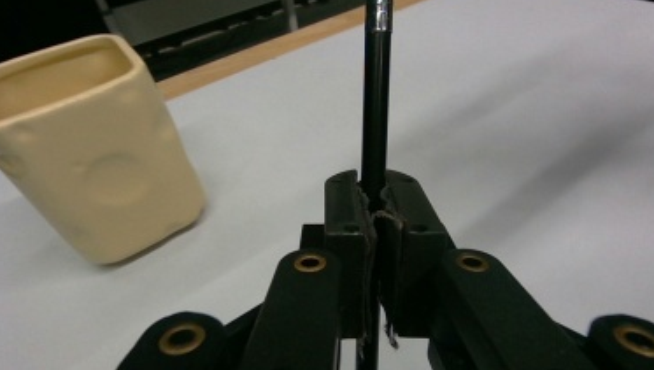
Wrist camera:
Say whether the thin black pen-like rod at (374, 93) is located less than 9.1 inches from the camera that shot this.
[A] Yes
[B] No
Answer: [A]
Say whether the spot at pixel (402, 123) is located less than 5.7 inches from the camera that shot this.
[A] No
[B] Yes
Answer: [A]
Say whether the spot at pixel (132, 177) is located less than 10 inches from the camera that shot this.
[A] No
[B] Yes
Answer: [B]
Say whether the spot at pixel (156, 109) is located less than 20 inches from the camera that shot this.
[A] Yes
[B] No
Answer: [A]
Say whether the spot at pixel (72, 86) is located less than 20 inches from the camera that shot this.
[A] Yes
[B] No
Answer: [A]
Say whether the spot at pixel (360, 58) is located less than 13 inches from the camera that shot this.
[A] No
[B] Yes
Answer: [A]
